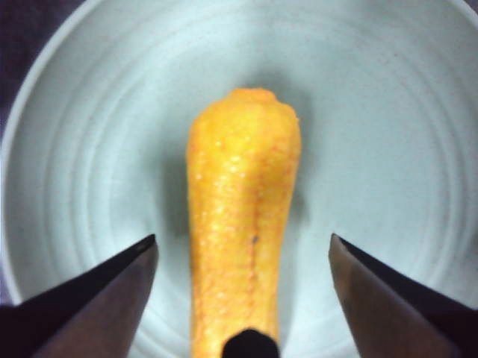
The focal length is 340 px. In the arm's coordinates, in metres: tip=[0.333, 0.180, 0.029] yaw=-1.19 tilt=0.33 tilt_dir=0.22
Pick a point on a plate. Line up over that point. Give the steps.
Plate: pixel (377, 74)
Going straight down, the gripper lands at: (244, 242)
Offset right in the picture ~ 0.054 m
Offset up in the picture ~ 0.069 m
Picture right, in the arm's axes = (cos(yaw), sin(yaw)) = (cos(-1.19), sin(-1.19)) = (0.372, -0.928)
Picture up, in the arm's axes = (-sin(yaw), cos(yaw)) = (0.928, 0.372)
Move = offset right * picture right + offset up * picture up = 0.054 * (0.372, -0.928) + 0.069 * (0.928, 0.372) = (0.084, -0.024) m
Goal = tip + move = (0.333, 0.180) + (0.084, -0.024) = (0.417, 0.156) m
Distance to move = sqrt(0.084**2 + (-0.024)**2) = 0.087 m
Lined up already (within 0.02 m)? 0.087 >= 0.02, so no
